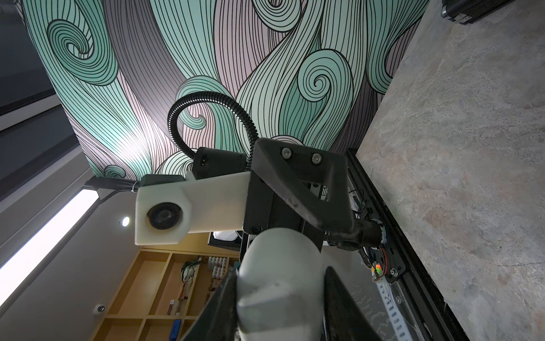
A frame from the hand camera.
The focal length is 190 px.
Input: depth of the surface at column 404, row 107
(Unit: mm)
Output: 466 mm
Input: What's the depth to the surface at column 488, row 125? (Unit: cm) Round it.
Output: 30 cm
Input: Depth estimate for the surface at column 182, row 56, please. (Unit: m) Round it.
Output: 0.51 m
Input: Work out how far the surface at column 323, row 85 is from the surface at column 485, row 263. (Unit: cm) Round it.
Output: 49 cm
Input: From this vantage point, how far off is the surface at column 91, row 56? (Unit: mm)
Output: 495 mm
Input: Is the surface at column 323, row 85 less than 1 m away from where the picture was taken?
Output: yep
